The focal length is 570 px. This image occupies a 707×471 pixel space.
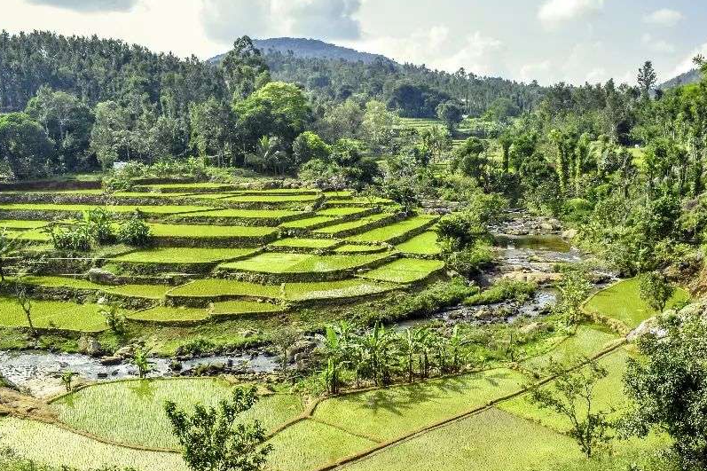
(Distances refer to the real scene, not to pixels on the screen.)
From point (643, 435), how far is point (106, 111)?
78.6 m

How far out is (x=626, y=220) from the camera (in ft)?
148

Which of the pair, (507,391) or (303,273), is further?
(303,273)

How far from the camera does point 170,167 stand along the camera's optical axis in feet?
212

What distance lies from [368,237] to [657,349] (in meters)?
30.6

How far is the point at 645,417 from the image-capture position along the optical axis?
1390 cm

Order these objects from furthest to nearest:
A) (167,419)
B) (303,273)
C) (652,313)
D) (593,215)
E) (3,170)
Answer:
(3,170), (593,215), (303,273), (652,313), (167,419)

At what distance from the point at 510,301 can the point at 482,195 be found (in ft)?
106

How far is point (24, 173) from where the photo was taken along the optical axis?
218 ft

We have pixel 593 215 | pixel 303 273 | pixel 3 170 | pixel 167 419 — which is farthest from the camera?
pixel 3 170

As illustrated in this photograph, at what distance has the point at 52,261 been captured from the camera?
38.3 m

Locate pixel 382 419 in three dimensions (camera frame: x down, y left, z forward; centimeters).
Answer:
(627, -100, 1935)

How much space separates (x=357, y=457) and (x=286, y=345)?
8255 mm

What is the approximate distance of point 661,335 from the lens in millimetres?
22472

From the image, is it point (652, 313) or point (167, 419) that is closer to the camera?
point (167, 419)

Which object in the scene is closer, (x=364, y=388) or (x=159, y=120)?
(x=364, y=388)

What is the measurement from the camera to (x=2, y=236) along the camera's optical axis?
132 feet

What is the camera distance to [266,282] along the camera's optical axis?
34.2 meters

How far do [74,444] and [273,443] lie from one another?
6522 mm

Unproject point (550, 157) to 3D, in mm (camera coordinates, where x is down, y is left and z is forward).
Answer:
(-10485, -26554, 77108)

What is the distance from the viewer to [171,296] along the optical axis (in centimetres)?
3241

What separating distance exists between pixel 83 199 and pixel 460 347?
1685 inches

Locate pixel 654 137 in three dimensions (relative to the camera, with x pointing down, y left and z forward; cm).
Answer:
(-1118, -3454, 6549)
